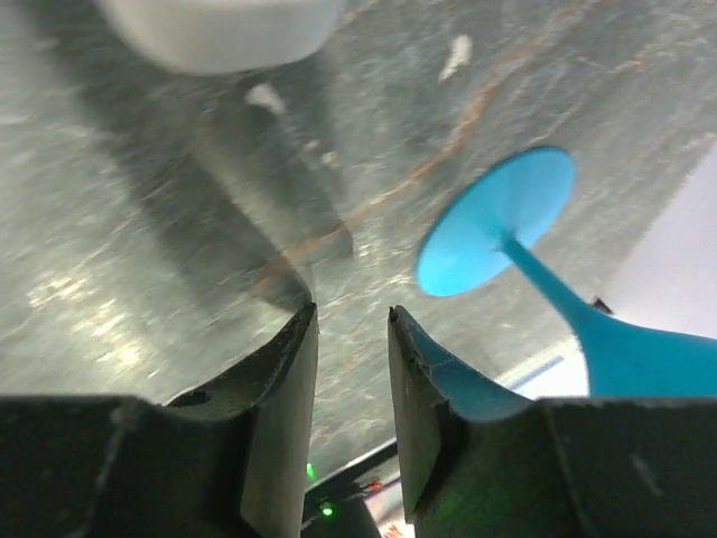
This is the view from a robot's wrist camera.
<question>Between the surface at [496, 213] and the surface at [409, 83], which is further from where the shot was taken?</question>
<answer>the surface at [496, 213]</answer>
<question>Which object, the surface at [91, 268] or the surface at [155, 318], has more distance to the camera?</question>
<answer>the surface at [155, 318]</answer>
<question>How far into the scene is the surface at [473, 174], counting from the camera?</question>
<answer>~14.1 centimeters</answer>
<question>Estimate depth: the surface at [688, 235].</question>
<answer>~30.3 centimeters</answer>
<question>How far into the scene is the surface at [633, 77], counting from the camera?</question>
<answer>~14.5 centimeters</answer>
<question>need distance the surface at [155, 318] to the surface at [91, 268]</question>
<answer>~2.6 centimeters</answer>
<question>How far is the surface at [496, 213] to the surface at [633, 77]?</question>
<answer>~6.2 centimeters</answer>
